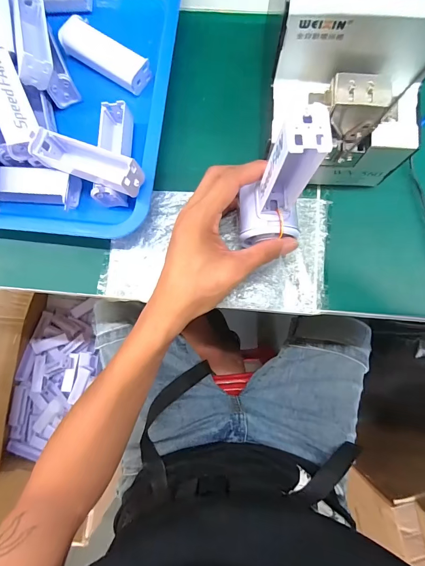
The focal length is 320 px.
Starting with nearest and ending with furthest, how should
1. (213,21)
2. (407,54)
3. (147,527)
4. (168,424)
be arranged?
1. (407,54)
2. (147,527)
3. (213,21)
4. (168,424)

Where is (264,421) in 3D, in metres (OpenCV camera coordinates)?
(0.076, 0.202, 0.459)

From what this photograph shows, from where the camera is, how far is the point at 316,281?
12.71 inches

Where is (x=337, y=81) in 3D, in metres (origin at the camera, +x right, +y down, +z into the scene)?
(0.097, -0.157, 0.246)

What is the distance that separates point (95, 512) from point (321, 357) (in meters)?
0.52

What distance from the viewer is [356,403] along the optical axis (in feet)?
1.73

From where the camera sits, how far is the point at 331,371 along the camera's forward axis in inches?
20.06

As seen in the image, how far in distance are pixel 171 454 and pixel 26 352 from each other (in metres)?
0.66

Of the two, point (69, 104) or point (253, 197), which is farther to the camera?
point (69, 104)

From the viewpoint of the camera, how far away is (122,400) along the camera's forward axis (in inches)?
11.64

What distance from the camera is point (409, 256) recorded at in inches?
12.70

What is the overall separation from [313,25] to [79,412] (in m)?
0.38

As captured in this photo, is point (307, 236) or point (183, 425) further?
point (183, 425)

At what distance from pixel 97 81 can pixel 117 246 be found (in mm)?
194

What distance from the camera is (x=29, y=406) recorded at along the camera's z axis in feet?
2.92

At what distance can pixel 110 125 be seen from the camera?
33.7 cm

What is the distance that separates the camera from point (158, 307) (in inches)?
10.85

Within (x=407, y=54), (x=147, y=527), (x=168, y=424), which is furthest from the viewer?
(x=168, y=424)

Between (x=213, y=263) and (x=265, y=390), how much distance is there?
33.4cm

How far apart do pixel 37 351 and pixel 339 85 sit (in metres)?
0.95

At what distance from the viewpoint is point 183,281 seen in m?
0.27

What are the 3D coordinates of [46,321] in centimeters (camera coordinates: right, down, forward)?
(-50.3, 11.7, 95.4)

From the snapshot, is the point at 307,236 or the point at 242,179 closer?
the point at 242,179
